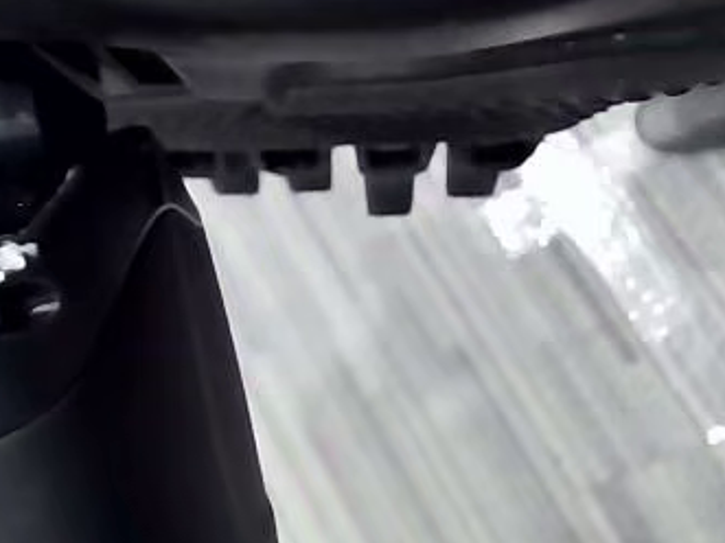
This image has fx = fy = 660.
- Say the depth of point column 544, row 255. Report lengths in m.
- 0.642 m.
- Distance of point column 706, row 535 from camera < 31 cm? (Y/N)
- N.
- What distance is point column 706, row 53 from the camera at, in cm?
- 6.7 cm.
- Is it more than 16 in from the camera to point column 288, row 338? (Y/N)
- Y.
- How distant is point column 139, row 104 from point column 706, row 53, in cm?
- 5.6 cm.
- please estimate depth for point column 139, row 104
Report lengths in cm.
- 6.7 cm.
